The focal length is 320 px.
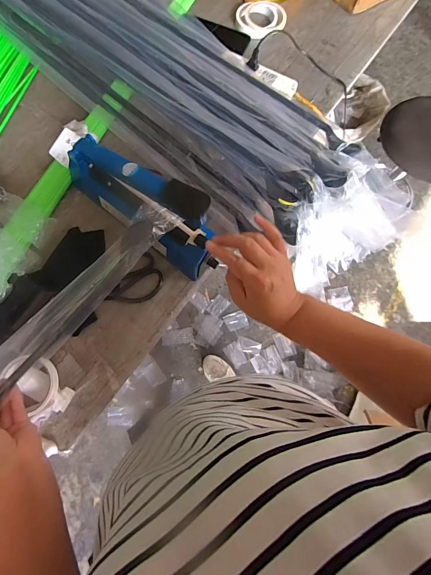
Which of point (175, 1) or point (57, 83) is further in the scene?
point (175, 1)

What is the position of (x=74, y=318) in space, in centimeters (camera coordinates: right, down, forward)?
(-19.1, 4.0, 41.3)

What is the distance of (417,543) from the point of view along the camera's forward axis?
0.578ft

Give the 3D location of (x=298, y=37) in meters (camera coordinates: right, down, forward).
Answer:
(0.177, -0.556, 0.707)

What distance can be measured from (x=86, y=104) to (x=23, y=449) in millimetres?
591

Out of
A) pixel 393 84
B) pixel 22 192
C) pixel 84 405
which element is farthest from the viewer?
pixel 393 84

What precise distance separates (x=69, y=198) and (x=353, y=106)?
1.074 meters

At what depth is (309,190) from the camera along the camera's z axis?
51.1 centimetres

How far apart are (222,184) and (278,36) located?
1.273 ft

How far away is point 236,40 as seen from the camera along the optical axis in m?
0.701

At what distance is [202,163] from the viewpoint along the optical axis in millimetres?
586

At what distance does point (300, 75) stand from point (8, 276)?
69.4 cm

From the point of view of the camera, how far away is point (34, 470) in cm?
33.3

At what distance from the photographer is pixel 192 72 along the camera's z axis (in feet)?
1.871

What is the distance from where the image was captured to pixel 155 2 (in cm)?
64.4

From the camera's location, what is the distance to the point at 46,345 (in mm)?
396

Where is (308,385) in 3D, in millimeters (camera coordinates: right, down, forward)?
(320, 348, 1259)

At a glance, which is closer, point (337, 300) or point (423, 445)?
point (423, 445)

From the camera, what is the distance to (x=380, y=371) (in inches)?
14.73

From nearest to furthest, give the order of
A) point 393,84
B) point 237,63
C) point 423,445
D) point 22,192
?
point 423,445 < point 22,192 < point 237,63 < point 393,84

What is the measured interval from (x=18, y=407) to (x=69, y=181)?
382 mm

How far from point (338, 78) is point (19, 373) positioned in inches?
31.59
